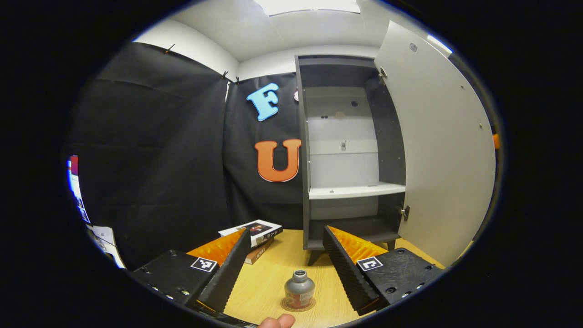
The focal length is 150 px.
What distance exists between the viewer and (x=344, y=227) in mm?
509

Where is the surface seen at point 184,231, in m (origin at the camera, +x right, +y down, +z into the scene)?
(-0.624, 0.450, 0.604)

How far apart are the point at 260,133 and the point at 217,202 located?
1.992 feet

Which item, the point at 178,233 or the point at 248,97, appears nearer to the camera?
the point at 178,233

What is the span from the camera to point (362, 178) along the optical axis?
669 mm

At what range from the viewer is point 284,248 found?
22.61 inches

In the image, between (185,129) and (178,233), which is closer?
(178,233)

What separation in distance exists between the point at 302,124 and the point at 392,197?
0.458 m

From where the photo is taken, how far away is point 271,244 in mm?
611

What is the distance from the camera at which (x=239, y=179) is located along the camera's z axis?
0.942m

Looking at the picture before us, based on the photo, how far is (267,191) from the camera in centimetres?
92.3

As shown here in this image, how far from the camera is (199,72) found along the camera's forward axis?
2.377ft

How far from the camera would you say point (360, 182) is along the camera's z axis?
670 mm

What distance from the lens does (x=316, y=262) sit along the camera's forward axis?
1.448 ft

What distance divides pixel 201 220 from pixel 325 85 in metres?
1.168

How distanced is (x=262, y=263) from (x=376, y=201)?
0.594m

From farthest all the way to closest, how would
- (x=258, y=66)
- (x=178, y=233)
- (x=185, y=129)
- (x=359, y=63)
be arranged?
(x=258, y=66) > (x=185, y=129) > (x=178, y=233) > (x=359, y=63)

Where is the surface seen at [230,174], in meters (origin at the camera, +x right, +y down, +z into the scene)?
(-0.414, 0.077, 0.951)

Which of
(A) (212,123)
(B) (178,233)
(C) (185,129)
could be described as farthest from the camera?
(A) (212,123)

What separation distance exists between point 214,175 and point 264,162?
0.352 metres

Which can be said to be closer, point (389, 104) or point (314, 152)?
point (389, 104)

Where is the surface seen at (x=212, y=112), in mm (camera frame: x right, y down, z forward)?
(-551, -418, 874)

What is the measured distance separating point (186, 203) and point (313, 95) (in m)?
1.006
